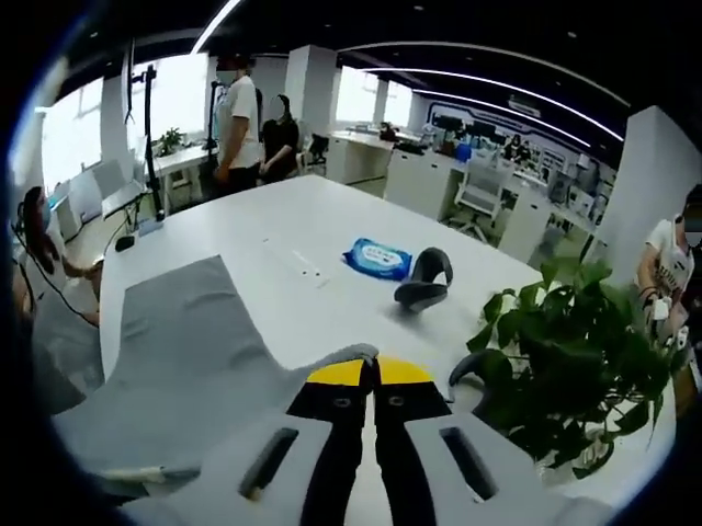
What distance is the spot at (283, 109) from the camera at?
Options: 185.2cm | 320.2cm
185.2cm
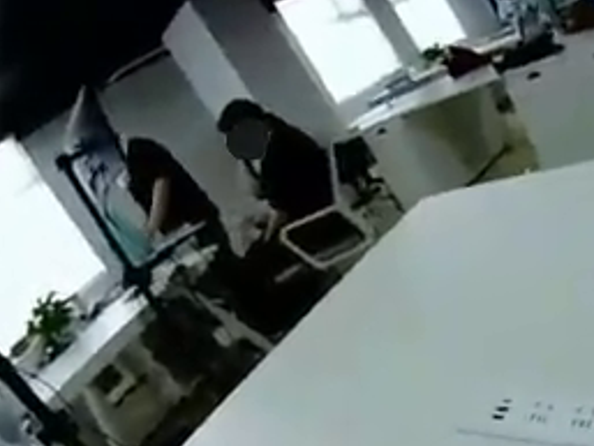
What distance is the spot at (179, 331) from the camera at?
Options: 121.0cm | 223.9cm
223.9cm
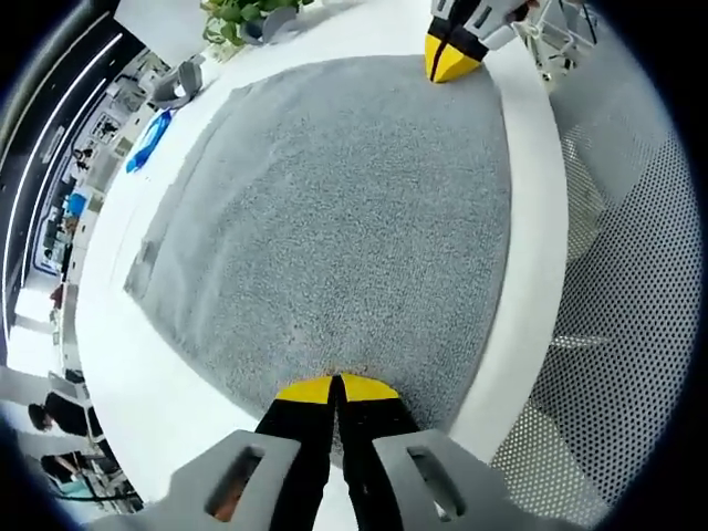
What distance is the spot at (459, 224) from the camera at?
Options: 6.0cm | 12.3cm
12.3cm
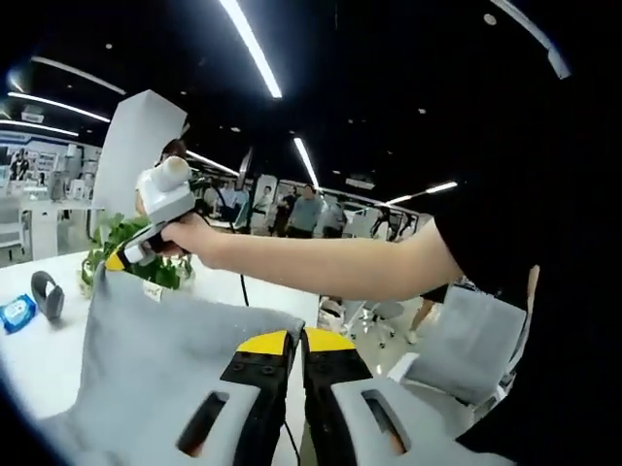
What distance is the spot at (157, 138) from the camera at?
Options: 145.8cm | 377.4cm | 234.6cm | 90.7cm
234.6cm
